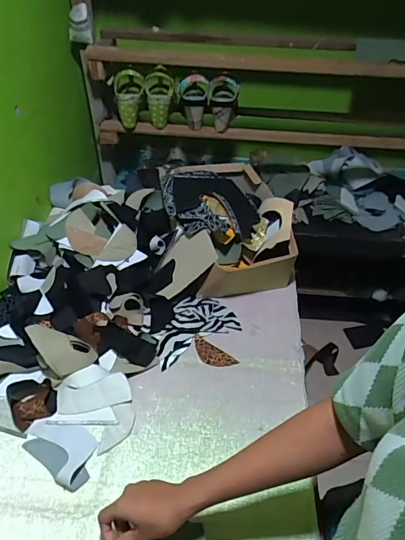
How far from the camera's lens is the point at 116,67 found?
108.5cm

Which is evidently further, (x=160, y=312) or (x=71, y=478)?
(x=160, y=312)

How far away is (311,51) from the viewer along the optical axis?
3.782 feet

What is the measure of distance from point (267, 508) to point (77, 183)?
0.859 meters

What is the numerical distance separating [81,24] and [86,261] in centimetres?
64.0

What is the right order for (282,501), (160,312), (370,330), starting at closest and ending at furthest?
(282,501) < (160,312) < (370,330)

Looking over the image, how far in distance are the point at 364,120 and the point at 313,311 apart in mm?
808

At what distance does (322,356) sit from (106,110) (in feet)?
3.984

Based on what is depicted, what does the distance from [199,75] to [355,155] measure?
2.117 ft

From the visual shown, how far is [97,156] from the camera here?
4.419ft

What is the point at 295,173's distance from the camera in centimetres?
141.8

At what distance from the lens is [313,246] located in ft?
4.110

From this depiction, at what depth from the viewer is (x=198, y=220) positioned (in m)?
0.865

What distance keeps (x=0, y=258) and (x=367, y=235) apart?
3.345 feet

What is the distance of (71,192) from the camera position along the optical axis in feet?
3.483

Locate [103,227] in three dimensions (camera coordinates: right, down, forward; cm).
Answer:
(-22.1, -9.4, 91.0)

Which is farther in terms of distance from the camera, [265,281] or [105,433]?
[265,281]

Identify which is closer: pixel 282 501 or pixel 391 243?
pixel 282 501

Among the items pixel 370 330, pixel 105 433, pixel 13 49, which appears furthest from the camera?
pixel 370 330

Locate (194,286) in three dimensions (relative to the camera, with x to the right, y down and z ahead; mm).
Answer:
(-16, 33, 845)

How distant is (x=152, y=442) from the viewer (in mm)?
659

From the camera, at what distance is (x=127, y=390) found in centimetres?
70.0

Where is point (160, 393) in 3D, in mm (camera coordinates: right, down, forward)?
(-74, 217, 716)
